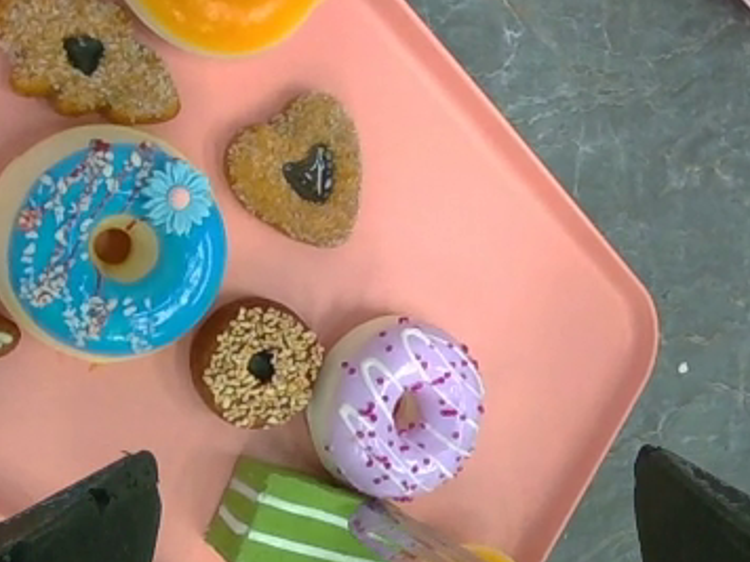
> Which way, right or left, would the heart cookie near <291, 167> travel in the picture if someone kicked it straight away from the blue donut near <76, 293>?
right
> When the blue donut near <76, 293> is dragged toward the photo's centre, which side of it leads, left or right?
right
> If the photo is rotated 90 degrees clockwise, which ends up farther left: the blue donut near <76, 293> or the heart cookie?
the blue donut
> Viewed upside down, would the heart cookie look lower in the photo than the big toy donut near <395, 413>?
yes
